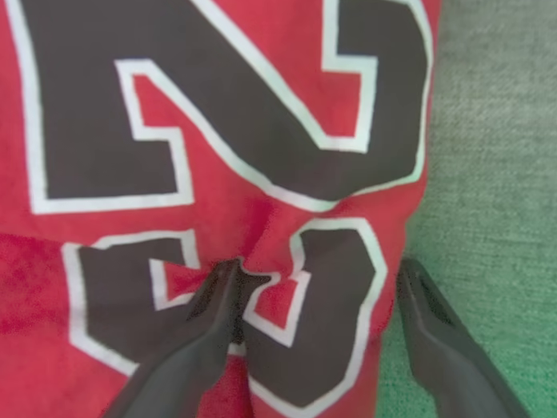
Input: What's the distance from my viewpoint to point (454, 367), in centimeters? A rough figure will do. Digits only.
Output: 7
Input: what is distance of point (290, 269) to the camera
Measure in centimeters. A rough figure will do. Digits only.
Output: 9
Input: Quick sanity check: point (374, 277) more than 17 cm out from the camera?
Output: nope
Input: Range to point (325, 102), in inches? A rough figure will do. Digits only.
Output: 3
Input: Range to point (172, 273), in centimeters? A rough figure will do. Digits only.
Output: 10
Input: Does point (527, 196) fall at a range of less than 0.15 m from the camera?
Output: yep
